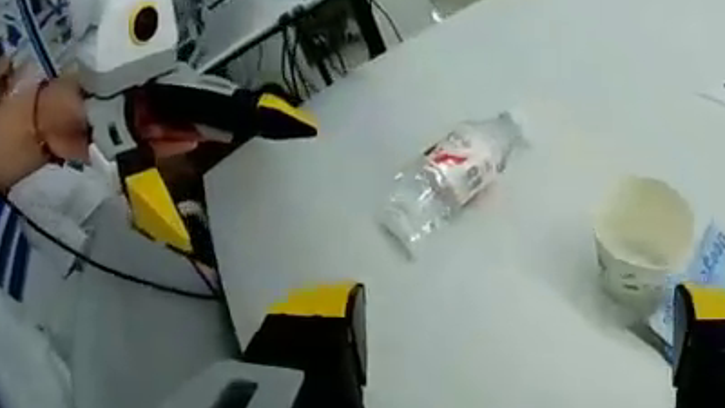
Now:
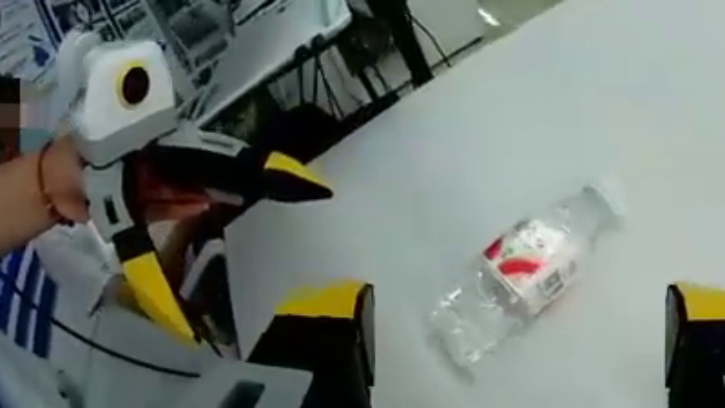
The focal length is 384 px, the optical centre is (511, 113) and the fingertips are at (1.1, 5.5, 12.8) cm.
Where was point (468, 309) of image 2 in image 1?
[409, 203]
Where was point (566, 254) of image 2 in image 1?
[482, 155]
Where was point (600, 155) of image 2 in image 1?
[519, 99]
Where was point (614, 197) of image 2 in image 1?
[524, 126]
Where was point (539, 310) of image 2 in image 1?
[465, 201]
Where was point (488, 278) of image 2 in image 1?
[424, 176]
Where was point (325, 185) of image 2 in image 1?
[311, 124]
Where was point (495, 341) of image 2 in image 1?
[429, 224]
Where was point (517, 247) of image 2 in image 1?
[446, 146]
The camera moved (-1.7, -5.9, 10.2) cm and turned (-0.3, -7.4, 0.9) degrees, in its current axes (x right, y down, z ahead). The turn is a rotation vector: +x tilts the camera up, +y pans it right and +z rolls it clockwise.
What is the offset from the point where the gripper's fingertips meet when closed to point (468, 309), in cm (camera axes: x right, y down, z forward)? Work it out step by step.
Match in image 1: (409, 203)
Lens distortion: too large to triangulate
Depth ~ 22.8 cm
Right of the camera ~ -2.9 cm
Down from the camera ~ 12.9 cm
From the fingertips = (right, down, depth) - fingertips = (-2.9, 12.9, 22.8) - (1.1, 5.5, 12.8) = (-4.0, 7.4, 10.0) cm
Between the fingers? no
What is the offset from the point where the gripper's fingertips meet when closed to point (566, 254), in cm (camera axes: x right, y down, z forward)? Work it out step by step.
Match in image 1: (482, 155)
Lens distortion: too large to triangulate
Depth ~ 24.2 cm
Right of the camera ~ 3.6 cm
Down from the camera ~ 9.4 cm
From the fingertips = (right, down, depth) - fingertips = (3.6, 9.4, 24.2) - (1.1, 5.5, 12.8) = (2.5, 3.9, 11.4) cm
Between the fingers? no
